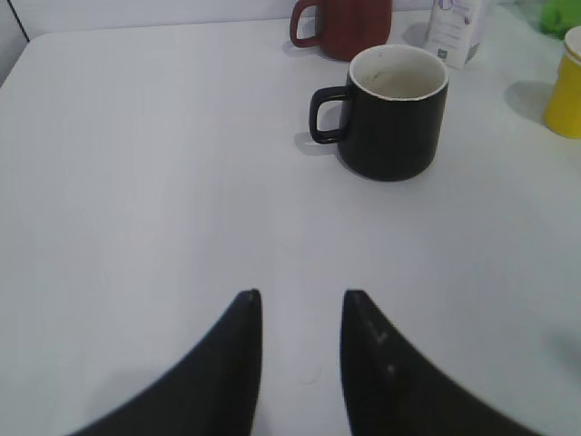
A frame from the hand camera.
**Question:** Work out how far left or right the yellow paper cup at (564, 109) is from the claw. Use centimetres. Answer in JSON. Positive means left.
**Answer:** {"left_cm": -24.8}

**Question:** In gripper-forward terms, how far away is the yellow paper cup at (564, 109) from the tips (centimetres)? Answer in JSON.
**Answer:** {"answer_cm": 32.3}

